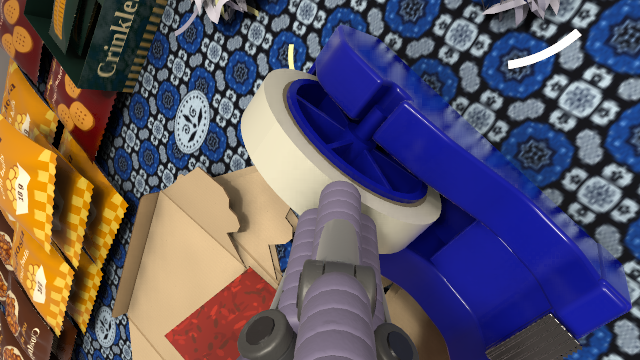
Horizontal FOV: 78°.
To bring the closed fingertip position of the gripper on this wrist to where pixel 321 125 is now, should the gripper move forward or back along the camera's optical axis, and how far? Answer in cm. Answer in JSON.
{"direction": "forward", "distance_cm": 4.2}

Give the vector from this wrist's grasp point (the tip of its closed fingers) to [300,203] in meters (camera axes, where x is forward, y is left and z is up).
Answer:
(0.010, 0.012, 0.009)

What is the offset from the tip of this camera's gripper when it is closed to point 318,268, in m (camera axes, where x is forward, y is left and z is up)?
(-0.045, 0.006, -0.001)

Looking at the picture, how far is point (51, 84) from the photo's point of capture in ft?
1.338

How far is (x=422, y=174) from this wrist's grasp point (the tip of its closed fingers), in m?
0.054

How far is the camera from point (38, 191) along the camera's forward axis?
35.4cm

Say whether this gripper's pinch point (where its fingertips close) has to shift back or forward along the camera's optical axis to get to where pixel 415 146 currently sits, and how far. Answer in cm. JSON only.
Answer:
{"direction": "forward", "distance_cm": 3.1}

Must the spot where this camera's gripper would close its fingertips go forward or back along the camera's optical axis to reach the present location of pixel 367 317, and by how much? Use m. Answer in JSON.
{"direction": "back", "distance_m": 0.059}

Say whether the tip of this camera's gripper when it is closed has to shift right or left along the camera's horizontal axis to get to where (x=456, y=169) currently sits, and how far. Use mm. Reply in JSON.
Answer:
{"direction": "right", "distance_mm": 50}

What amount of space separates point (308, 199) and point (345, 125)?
2.20 inches

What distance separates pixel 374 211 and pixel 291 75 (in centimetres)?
8.1

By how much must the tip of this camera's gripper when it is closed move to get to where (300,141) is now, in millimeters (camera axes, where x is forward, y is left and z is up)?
(10, 12, 31)

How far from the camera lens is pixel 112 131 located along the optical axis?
1.318 feet

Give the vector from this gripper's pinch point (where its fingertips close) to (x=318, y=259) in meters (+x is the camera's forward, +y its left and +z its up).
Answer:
(-0.034, 0.006, -0.002)

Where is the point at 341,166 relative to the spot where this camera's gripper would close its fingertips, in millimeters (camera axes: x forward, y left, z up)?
(11, -2, 22)

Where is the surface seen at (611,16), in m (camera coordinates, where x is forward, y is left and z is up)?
(0.174, -0.128, 0.072)

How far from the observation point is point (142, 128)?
373 mm

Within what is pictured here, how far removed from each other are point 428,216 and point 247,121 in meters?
0.082

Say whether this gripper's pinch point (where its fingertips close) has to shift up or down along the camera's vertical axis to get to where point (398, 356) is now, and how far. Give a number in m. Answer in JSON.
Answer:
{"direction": "down", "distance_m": 0.024}

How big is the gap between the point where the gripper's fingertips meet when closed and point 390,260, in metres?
0.069
